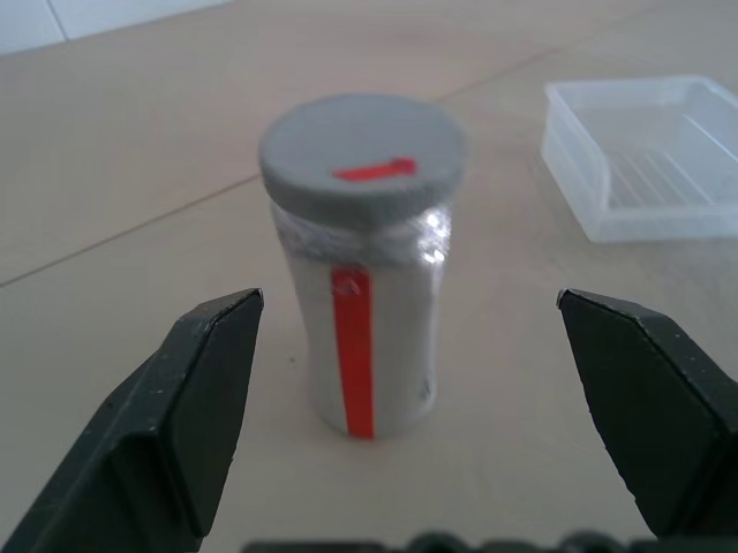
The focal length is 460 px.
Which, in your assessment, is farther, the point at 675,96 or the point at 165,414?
the point at 675,96

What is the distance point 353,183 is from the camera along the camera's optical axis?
0.096 m

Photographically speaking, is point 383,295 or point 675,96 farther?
point 675,96

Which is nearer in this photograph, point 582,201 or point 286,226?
point 286,226

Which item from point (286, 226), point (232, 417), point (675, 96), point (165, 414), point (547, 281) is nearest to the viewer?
point (165, 414)

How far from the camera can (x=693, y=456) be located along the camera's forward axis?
6.3 cm

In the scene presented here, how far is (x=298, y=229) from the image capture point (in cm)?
10.5

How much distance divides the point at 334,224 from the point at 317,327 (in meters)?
0.042

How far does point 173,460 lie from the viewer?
6.1 cm

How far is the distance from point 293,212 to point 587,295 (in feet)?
0.215

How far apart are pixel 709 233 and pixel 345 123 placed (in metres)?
0.231

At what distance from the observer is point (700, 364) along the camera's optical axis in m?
0.067

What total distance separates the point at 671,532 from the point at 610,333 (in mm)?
32

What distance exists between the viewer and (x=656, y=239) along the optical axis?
0.244 metres

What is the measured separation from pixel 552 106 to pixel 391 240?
8.79 inches

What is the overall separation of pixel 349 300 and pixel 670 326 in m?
0.069

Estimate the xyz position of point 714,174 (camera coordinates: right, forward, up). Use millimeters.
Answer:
(206, 268, 62)

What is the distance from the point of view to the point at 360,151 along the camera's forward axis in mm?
105

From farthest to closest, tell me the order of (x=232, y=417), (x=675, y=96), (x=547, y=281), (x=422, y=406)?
(x=675, y=96) > (x=547, y=281) > (x=422, y=406) > (x=232, y=417)

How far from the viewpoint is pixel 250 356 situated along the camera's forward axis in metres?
0.103

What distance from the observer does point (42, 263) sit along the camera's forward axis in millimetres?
248

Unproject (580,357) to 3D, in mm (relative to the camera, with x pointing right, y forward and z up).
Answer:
(45, 96, -17)

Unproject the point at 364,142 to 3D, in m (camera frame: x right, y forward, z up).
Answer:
(-0.001, 0.107, 0.032)
